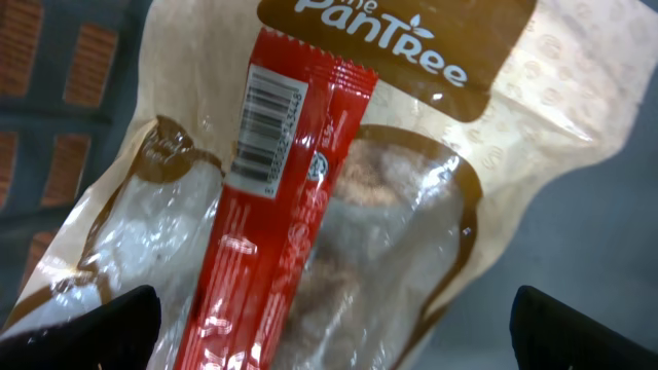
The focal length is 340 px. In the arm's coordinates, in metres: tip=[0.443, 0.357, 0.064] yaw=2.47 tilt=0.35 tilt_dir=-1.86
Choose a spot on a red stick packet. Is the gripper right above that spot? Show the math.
Red stick packet: at (278, 206)
Where the gripper would land: (331, 289)
Error right in the picture: about -0.014 m
Error up in the picture: about 0.027 m
Picture right, in the arm's axes = (cos(yaw), sin(yaw)) = (cos(2.47), sin(2.47)) = (-0.783, 0.622)
Picture up, in the arm's axes = (-sin(yaw), cos(yaw)) = (-0.622, -0.783)
Move = error right * picture right + error up * picture up = -0.014 * (-0.783, 0.622) + 0.027 * (-0.622, -0.783) = (-0.006, -0.030) m
New position = tip + move = (0.443, 0.357) + (-0.006, -0.030) = (0.437, 0.327) m
Length of the move = sqrt((-0.006)^2 + (-0.030)^2) = 0.031 m
Lined up (within 0.02 m)? 0.031 >= 0.02, so no
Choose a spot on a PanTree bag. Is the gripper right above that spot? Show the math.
PanTree bag: at (494, 176)
Where the gripper would land: (331, 289)
Error right in the picture: about 0.050 m
Error up in the picture: about 0.036 m
Picture right, in the arm's axes = (cos(yaw), sin(yaw)) = (cos(2.47), sin(2.47)) = (-0.783, 0.622)
Picture up, in the arm's axes = (-sin(yaw), cos(yaw)) = (-0.622, -0.783)
Move = error right * picture right + error up * picture up = 0.050 * (-0.783, 0.622) + 0.036 * (-0.622, -0.783) = (-0.062, 0.003) m
New position = tip + move = (0.443, 0.357) + (-0.062, 0.003) = (0.381, 0.360) m
Length of the move = sqrt((-0.062)^2 + 0.003^2) = 0.062 m
Lined up (within 0.02 m)? 0.062 >= 0.02, so no
